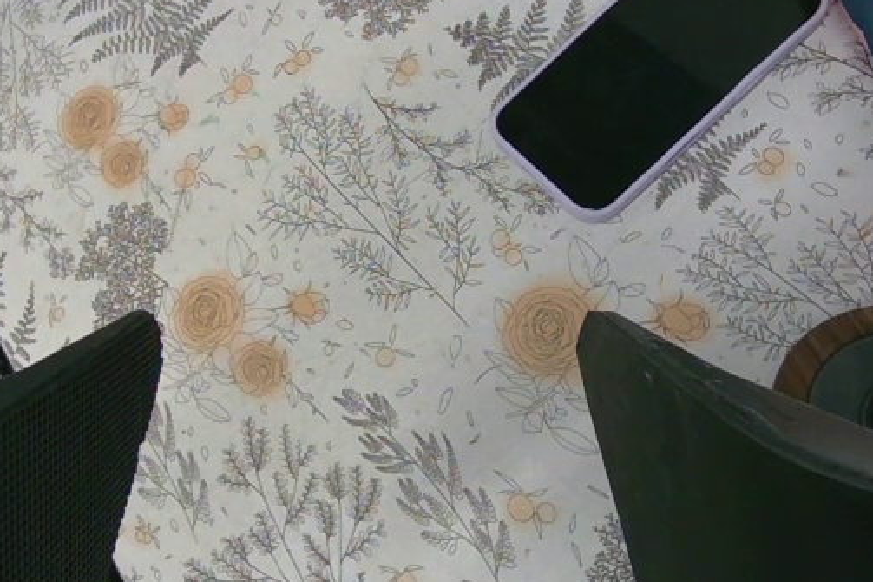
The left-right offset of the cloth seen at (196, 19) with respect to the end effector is 10.4 cm left.
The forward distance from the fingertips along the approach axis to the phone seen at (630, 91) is 18.9 cm.
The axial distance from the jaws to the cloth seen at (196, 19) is 29.7 cm.
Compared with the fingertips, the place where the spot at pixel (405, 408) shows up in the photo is lower.
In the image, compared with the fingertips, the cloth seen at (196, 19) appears higher.
